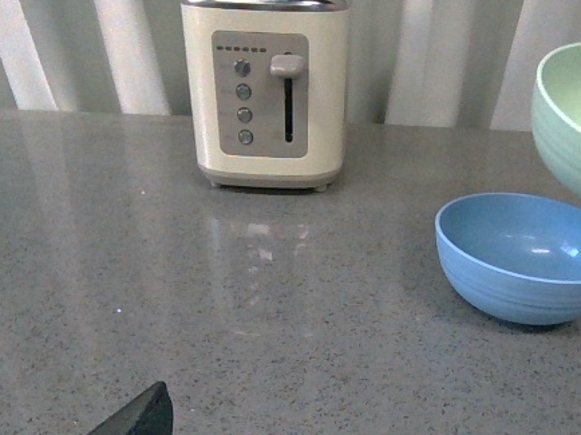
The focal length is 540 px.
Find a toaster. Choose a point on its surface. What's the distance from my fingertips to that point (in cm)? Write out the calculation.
Where the fingertips would meet: pixel (386, 402), depth ~ 10.2 cm
Toaster: pixel (267, 40), depth ~ 46.6 cm
Ahead = object depth - fingertip depth = 46.6 - 10.2 = 36.4 cm
Right of the fingertips ~ -7.3 cm
Down from the fingertips ~ -24.0 cm
Total distance = sqrt(ahead**2 + right**2 + down**2) = sqrt(36.4**2 + (-7.3)**2 + (-24.0)**2) = 44.2 cm
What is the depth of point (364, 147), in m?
0.72
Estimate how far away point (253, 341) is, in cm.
35.1
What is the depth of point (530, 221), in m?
0.43
